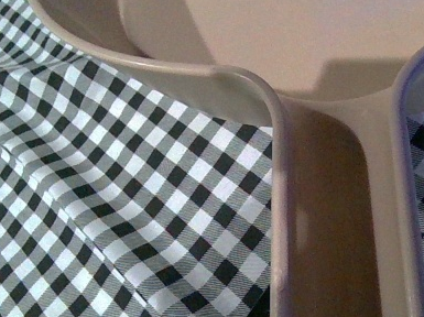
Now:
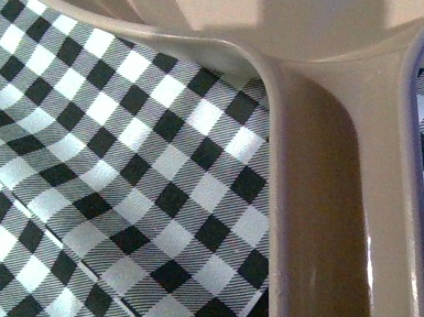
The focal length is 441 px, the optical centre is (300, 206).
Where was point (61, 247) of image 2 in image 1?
[122, 281]
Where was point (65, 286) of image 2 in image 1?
[123, 311]
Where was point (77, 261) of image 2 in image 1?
[133, 291]
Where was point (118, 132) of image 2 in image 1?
[166, 200]
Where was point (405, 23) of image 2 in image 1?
hidden
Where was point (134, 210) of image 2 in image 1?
[175, 256]
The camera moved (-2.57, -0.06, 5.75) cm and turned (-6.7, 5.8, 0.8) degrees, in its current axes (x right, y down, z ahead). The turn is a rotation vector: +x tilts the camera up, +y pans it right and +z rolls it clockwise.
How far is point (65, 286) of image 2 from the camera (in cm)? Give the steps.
In image 1: (123, 311)
Lens distortion: small
Without the rotation = (123, 311) rotated by (6.7, -5.8, -0.8) degrees = (74, 264)
Parallax in y = 264 - 286 = -22 px
Pixels from centre = 264 - 206 = 58 px
Depth = (focal length × move down - pixels from centre × move ahead) / parallax = (441 × (-0.06) - 58 × 5.75) / (-22) = (-26.46 - 333.5) / (-22) = -359.96 / (-22) = 16.4 cm
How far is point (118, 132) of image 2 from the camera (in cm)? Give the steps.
In image 1: (166, 200)
Lens distortion: small
Without the rotation = (166, 200) rotated by (6.7, -5.8, -0.8) degrees = (114, 149)
Parallax in y = 149 - 132 = 17 px
Pixels from centre = 149 - 206 = -57 px
Depth = (focal length × move down - pixels from centre × move ahead) / parallax = (441 × (-0.06) - (-57) × 5.75) / 17 = (-26.46 - (-327.75)) / 17 = 301.29 / 17 = 17.7 cm
